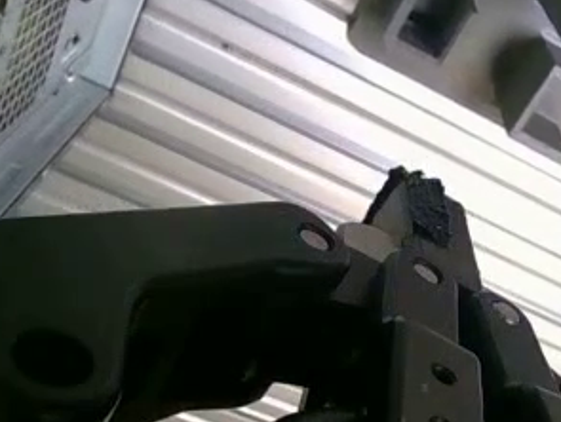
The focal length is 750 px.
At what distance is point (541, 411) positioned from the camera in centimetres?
8.9

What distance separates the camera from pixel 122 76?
1.245 feet

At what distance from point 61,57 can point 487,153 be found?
20.2 cm

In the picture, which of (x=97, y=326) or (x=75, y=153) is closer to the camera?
(x=97, y=326)

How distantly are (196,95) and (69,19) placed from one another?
0.272 ft

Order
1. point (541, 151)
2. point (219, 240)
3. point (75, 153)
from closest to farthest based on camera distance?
point (219, 240) < point (541, 151) < point (75, 153)

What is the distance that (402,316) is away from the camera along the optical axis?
9.9 centimetres

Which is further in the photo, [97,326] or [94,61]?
[94,61]

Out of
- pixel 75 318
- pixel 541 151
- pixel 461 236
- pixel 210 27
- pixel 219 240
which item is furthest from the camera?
pixel 210 27

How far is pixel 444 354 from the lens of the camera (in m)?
0.092

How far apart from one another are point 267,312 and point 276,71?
279 mm

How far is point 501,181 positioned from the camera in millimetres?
382

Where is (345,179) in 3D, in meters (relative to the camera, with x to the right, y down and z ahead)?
(0.034, -0.016, 0.392)

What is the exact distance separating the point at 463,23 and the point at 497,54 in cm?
4.9

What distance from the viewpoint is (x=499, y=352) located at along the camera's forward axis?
0.344 feet

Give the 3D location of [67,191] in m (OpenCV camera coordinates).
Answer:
(-0.110, -0.010, 0.415)

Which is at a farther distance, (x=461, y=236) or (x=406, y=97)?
(x=406, y=97)

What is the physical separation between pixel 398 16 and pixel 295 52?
0.231ft

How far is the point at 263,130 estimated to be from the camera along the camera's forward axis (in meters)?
0.384

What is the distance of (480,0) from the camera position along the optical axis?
33.2 cm

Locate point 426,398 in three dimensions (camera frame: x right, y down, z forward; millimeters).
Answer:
(16, 21, 82)

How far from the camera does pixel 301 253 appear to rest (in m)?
0.104
